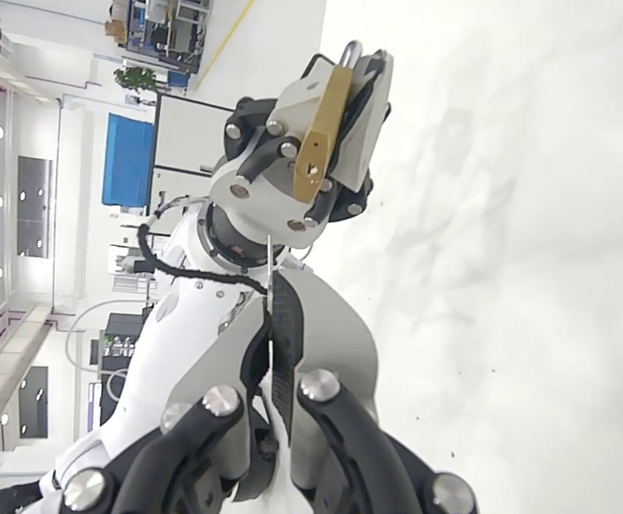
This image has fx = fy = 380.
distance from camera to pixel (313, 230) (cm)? 22.7 centimeters
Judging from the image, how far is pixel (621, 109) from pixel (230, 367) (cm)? 23.3 centimeters
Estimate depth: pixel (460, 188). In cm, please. 30.6 centimeters
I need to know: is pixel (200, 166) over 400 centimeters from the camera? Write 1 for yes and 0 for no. 0
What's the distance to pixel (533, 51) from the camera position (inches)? 10.3 inches
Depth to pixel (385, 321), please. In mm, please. 375 millimeters
